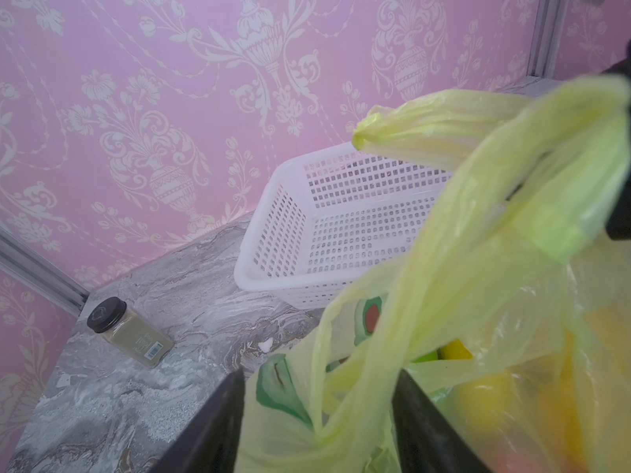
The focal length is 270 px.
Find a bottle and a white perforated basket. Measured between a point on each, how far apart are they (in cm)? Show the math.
Bottle: at (114, 321), depth ≈ 33.5 cm
White perforated basket: at (346, 204), depth ≈ 48.4 cm
Gap across the image ≈ 34.3 cm
Depth gap = 48.4 - 33.5 = 14.9 cm
Straight-line distance = √(gap across the image² + depth gap²) = √(34.3² + 14.9²) = 37.4 cm
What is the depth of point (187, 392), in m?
0.34
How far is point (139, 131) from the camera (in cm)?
49.0
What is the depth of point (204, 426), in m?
0.07
